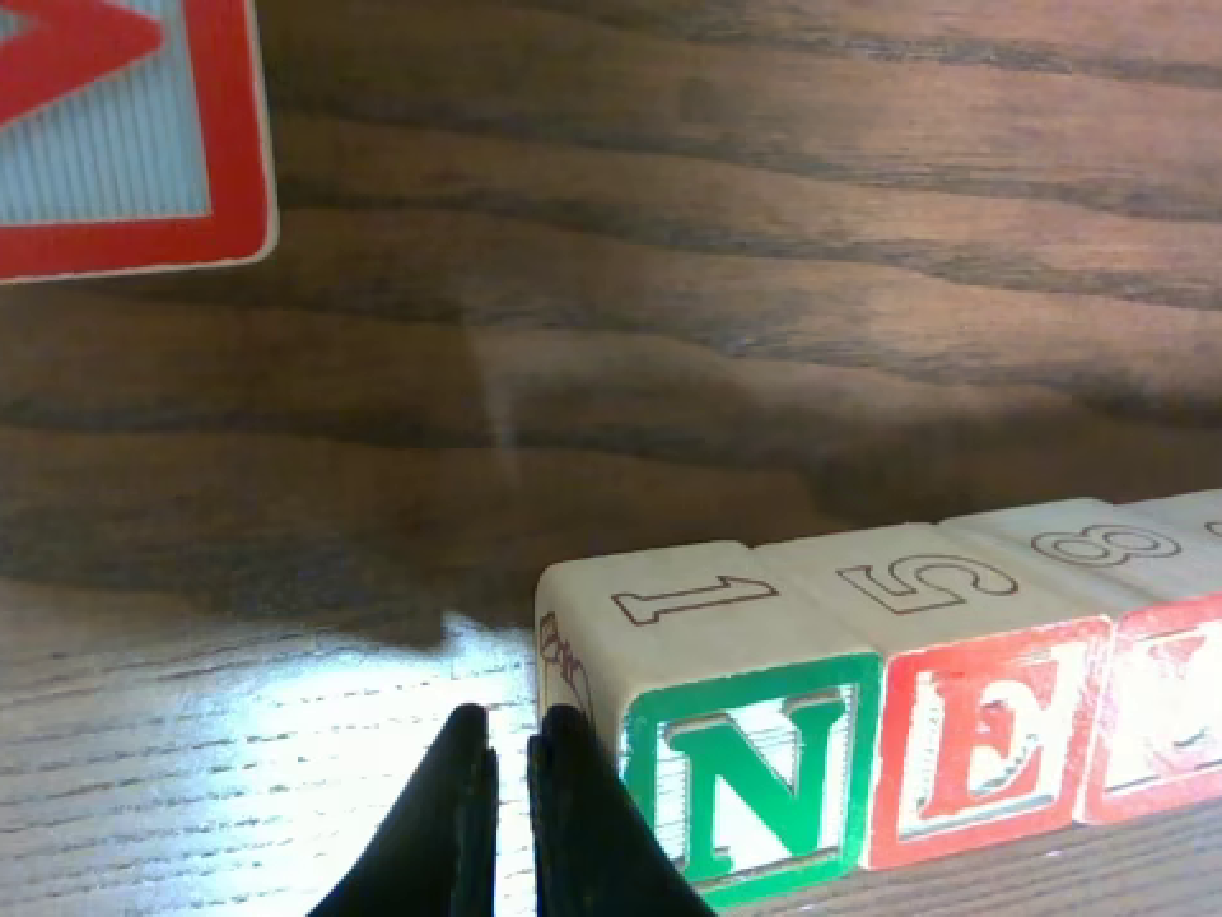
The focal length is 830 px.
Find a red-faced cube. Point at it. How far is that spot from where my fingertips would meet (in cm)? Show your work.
Where the fingertips would meet: pixel (499, 752), depth ≈ 9.5 cm
Red-faced cube: pixel (991, 645), depth ≈ 8.7 cm
Forward = object depth - fingertip depth = 8.7 - 9.5 = -0.8 cm
Right of the fingertips ≈ 5.2 cm
Down from the fingertips ≈ -1.4 cm
Total distance = √(forward² + right² + down²) = √((-0.8)² + 5.2² + (-1.4)²) = 5.4 cm
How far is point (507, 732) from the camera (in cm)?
11.3
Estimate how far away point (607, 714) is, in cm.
8.2
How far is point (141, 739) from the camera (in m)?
0.100
